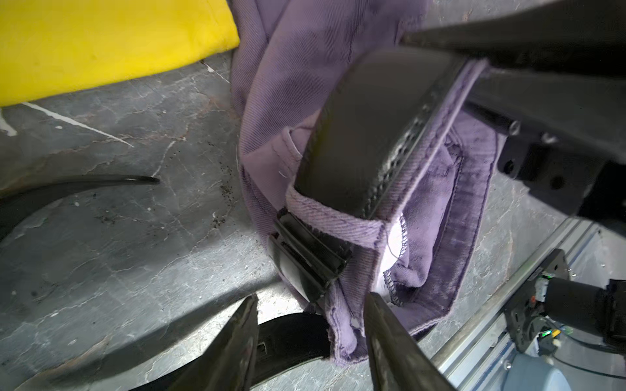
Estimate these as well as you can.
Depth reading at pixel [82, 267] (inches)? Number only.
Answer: 5
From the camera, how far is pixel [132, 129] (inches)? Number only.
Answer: 6
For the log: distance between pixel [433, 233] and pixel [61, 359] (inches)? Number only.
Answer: 10
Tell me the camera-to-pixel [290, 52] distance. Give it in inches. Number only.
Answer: 6
